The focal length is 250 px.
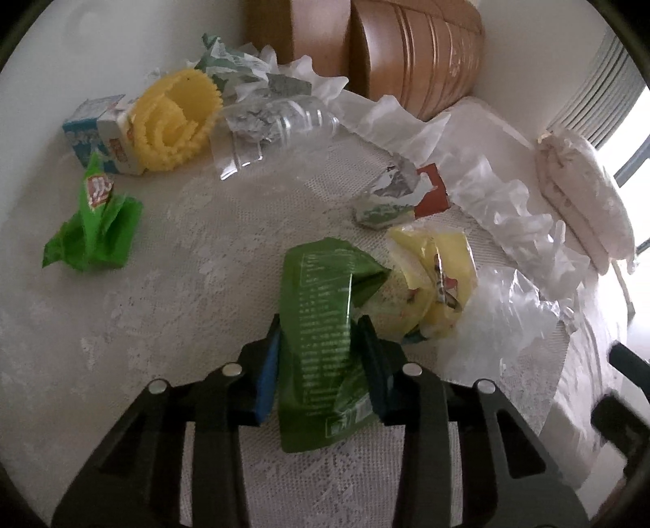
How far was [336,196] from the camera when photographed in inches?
6.82

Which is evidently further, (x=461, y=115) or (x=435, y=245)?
(x=461, y=115)

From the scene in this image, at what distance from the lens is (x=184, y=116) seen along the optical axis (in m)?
0.15

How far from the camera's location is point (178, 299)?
13.1cm

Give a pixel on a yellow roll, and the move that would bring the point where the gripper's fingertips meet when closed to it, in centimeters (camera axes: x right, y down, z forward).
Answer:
(177, 121), offset (-10.5, -13.9, 0.9)

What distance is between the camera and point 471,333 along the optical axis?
0.10 m

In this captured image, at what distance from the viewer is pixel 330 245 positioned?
0.430ft

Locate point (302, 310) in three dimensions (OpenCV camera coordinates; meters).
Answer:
(-0.008, 0.020, 0.108)

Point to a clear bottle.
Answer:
(280, 121)

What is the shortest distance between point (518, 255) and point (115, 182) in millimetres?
367

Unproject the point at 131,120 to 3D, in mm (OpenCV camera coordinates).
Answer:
(-139, -105, 120)

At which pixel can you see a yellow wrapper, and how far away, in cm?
[436,280], 11.8 cm

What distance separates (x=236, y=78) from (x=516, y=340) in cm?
31.6

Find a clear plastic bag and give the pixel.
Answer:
[499, 321]

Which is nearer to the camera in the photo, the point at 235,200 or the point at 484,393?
the point at 484,393

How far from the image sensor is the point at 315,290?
0.366ft

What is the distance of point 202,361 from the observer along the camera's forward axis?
11.9cm

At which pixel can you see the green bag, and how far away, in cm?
(320, 325), 10.5 cm

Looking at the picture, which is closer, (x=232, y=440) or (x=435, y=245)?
(x=232, y=440)

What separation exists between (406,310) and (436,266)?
28mm

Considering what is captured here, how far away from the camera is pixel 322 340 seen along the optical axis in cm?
10.2

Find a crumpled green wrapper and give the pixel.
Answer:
(95,231)

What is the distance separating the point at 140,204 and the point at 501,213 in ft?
0.95
